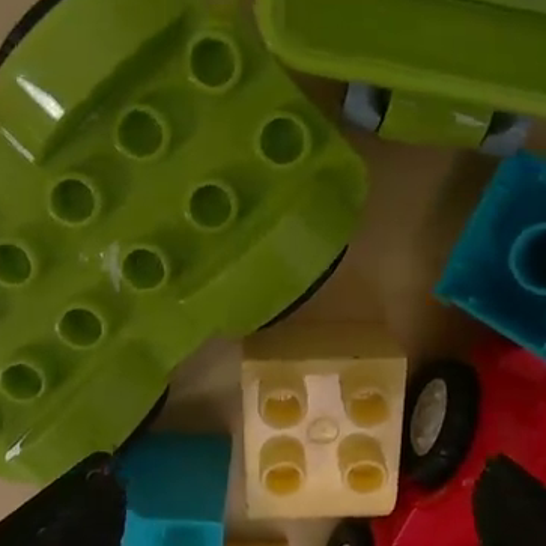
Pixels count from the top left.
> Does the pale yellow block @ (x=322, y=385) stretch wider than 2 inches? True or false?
False.
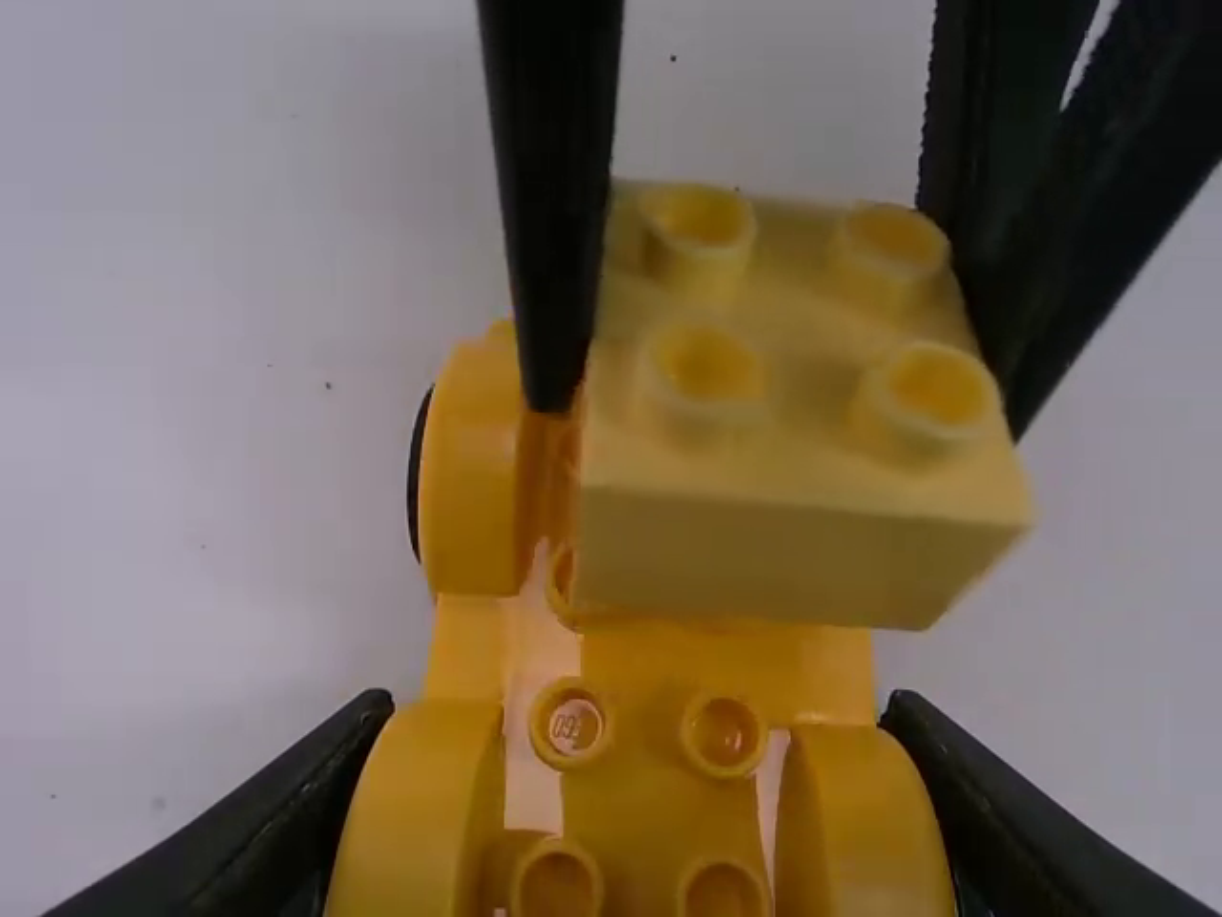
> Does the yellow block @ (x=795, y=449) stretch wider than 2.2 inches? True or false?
False.
